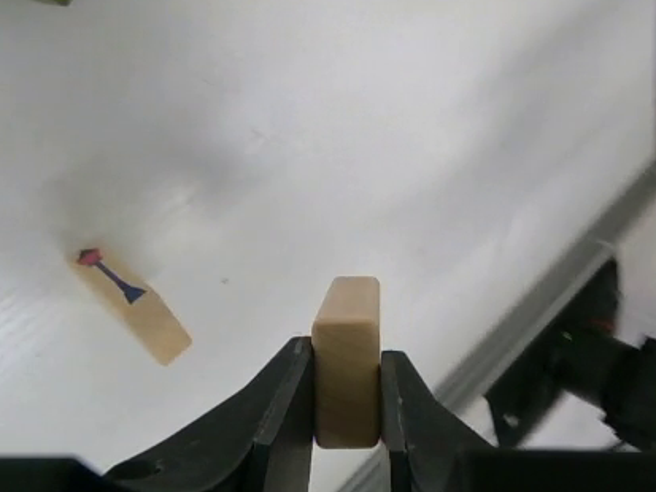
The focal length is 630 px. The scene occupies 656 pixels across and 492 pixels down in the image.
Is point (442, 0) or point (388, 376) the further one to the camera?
point (442, 0)

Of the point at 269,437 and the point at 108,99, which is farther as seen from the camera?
the point at 108,99

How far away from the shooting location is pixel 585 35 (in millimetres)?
453

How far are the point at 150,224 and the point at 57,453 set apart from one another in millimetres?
112

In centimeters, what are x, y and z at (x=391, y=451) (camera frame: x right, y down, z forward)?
(0.9, 2.8, 8.4)

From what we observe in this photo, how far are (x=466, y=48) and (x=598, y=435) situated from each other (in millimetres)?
543

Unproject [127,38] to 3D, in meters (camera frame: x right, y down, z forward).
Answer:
(-0.077, -0.080, 0.251)

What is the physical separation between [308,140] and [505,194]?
7.48 inches

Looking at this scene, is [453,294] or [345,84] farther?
[453,294]

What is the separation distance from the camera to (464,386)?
489 mm

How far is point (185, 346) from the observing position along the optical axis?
238 mm

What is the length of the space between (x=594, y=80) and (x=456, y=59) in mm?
171

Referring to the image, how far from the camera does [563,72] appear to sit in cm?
44.8

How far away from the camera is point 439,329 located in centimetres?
44.8

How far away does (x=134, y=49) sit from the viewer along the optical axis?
0.254 meters

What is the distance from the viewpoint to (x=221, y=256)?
1.014ft

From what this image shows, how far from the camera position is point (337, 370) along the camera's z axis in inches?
5.40
